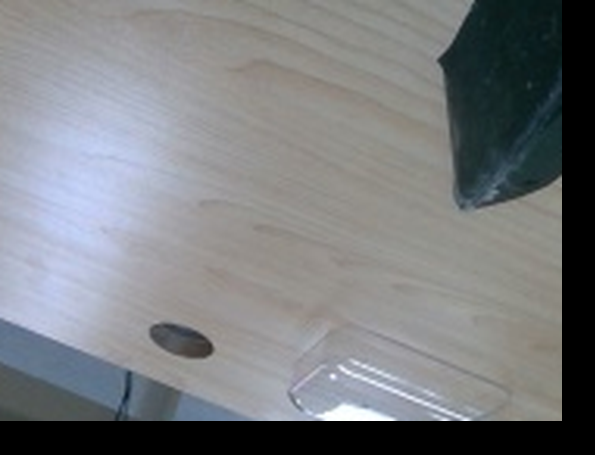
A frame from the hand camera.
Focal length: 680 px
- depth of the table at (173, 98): 327 millimetres
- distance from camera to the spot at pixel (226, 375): 561 millimetres
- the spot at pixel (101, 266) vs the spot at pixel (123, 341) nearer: the spot at pixel (101, 266)
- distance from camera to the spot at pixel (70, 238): 440 millimetres
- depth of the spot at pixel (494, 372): 479 millimetres
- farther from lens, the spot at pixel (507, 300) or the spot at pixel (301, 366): the spot at pixel (301, 366)
